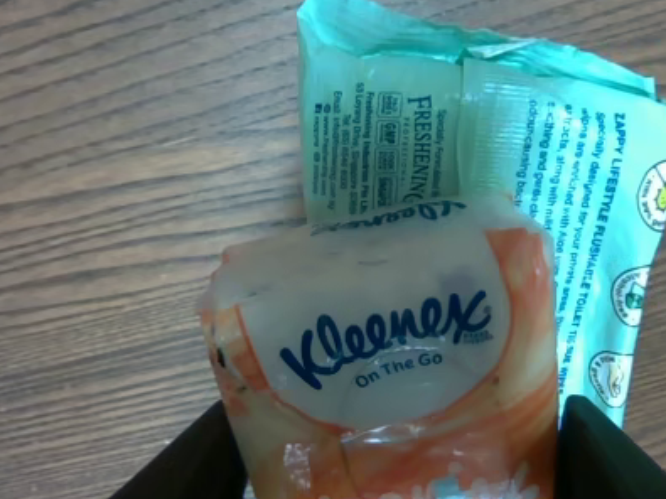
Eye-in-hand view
proximity winner the spot at pixel [211, 132] vs the spot at pixel [523, 169]:
The spot at pixel [523, 169].
the spot at pixel [469, 375] range from camera:
3 inches.
viewer distance to the spot at pixel [285, 440]:
3 inches.
the spot at pixel [488, 91] z distance from camera:
4 inches.
